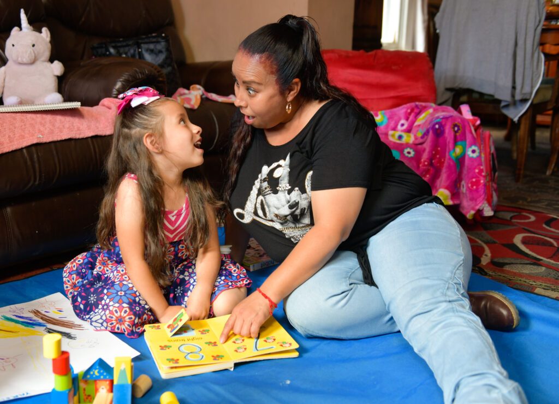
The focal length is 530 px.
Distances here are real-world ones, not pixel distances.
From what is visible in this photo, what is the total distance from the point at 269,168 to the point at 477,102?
216cm

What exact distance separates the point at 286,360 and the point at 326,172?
41 centimetres

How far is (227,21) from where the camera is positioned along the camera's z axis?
119 inches

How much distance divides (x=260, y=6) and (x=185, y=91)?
91 centimetres

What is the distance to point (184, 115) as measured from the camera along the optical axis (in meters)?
1.26

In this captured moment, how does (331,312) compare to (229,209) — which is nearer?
(331,312)

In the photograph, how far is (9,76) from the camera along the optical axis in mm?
1937

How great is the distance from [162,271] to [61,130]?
63cm

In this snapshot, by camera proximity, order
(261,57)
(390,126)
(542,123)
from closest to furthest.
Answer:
(261,57), (390,126), (542,123)

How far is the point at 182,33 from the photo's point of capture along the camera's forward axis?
119 inches

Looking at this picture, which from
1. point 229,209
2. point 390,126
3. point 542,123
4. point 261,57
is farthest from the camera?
point 542,123

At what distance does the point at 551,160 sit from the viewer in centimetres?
304

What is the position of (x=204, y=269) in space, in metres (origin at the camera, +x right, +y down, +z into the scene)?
(-0.18, 0.17, 1.30)

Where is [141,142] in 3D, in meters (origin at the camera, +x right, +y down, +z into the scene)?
(-0.32, -0.14, 1.24)

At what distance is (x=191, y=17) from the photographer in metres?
3.04

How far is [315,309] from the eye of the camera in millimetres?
1164

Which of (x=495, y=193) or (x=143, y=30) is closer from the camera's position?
(x=495, y=193)

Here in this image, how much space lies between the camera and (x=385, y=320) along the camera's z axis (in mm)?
1221

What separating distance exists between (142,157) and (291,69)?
40 cm

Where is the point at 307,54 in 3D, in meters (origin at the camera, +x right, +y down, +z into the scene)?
(0.06, -0.32, 1.15)

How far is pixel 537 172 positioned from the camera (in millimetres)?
3123

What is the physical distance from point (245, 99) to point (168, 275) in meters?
0.47

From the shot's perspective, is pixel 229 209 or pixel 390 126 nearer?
pixel 229 209
